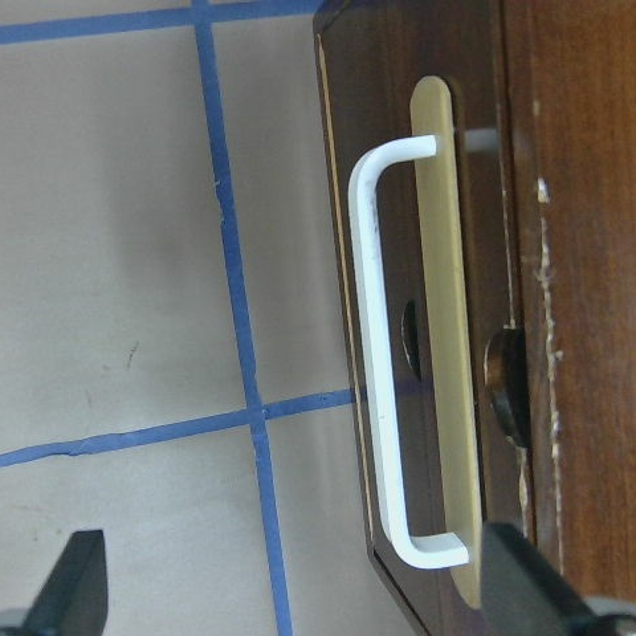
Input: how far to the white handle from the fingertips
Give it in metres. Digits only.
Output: 0.110
